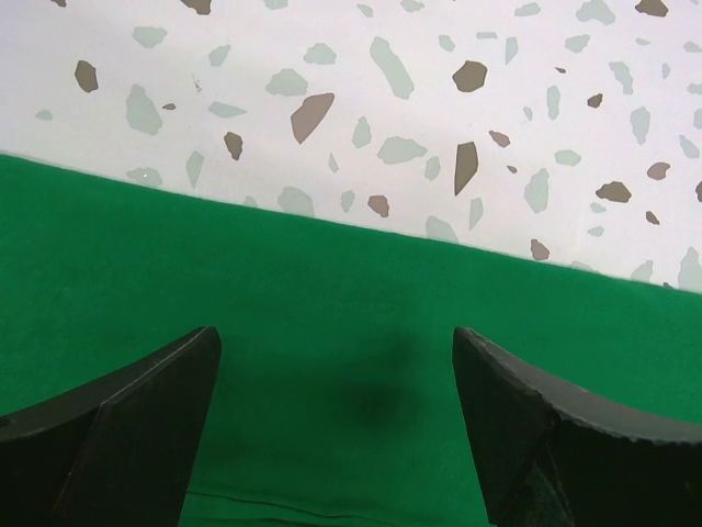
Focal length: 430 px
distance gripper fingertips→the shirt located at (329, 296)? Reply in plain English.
It's 3.1 centimeters.
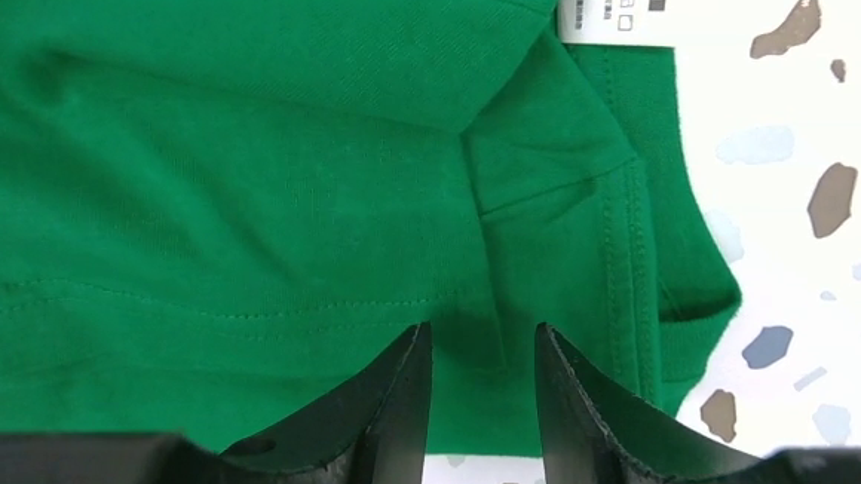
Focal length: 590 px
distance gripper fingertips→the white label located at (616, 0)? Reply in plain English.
It's 8.9 centimeters.
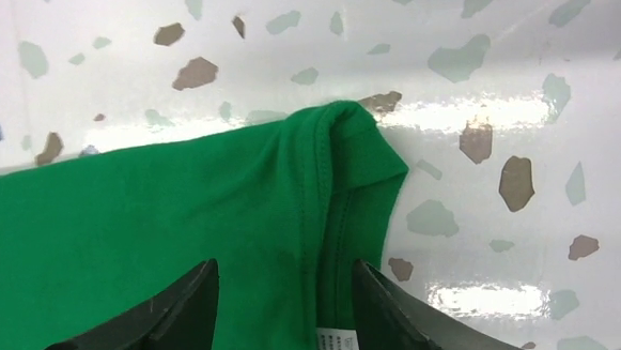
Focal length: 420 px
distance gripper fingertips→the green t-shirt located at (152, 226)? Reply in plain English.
It's 7.0 centimeters.
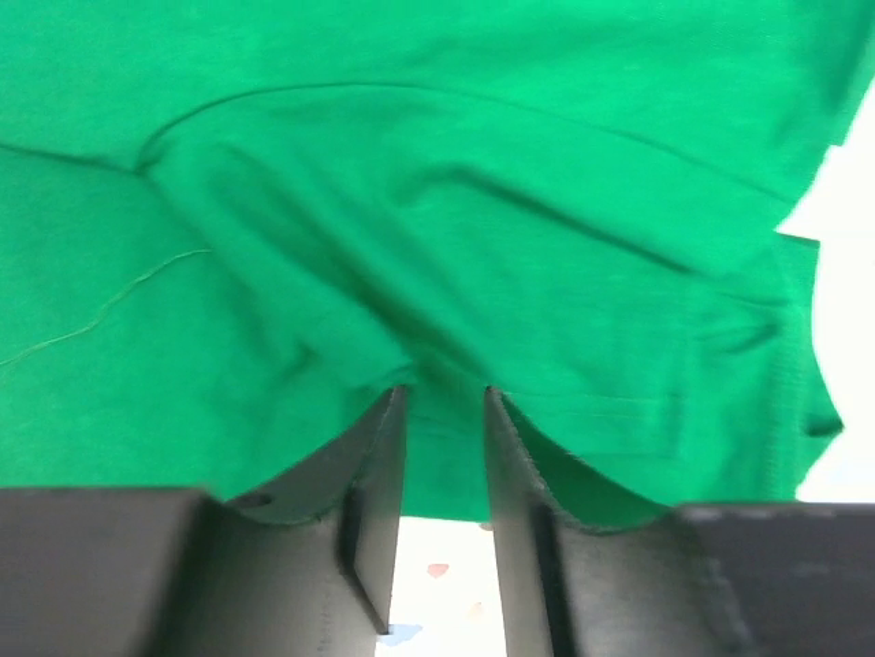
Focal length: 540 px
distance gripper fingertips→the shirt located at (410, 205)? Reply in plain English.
It's 6.1 centimeters.
